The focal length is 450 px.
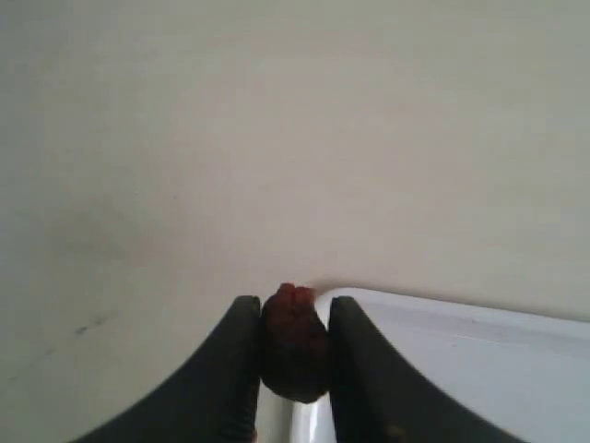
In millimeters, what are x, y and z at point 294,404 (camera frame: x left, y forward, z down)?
(-1, 276, 121)

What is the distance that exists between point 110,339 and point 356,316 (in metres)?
0.336

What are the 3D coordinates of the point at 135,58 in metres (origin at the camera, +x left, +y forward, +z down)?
(0.149, 0.431, -0.136)

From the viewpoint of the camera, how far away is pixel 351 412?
87mm

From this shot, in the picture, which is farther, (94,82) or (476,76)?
(94,82)

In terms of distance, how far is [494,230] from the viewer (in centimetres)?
23.7

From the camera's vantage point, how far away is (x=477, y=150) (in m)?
0.249

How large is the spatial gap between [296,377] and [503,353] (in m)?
0.160

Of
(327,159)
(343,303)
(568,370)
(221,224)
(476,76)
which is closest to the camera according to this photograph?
(343,303)

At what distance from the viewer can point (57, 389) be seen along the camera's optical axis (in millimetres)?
409

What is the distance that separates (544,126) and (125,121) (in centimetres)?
34.2

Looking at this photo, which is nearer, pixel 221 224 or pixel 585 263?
pixel 585 263

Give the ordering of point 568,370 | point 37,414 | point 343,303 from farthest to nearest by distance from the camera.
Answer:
point 37,414
point 568,370
point 343,303

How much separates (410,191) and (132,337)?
25.1 centimetres

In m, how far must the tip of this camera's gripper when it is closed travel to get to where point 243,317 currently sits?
0.022

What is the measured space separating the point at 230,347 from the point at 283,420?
0.220m

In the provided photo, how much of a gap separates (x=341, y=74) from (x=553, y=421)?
0.745ft

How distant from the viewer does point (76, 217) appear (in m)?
0.437

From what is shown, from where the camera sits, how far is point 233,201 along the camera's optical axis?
0.336 meters

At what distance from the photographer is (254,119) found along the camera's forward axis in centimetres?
33.9

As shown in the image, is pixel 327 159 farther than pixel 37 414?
No

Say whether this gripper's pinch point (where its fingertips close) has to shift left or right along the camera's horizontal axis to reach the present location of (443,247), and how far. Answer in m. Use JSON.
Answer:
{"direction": "right", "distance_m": 0.083}

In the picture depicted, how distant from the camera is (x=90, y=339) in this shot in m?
0.396

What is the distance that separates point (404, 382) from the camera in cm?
7.8

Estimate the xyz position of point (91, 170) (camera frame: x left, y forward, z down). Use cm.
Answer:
(19.3, 43.8, -3.2)

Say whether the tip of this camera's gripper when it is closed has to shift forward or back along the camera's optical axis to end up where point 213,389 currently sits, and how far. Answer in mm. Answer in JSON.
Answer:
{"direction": "back", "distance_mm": 46}

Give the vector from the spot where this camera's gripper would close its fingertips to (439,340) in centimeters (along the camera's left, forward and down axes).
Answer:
(-7.7, 12.1, 4.0)
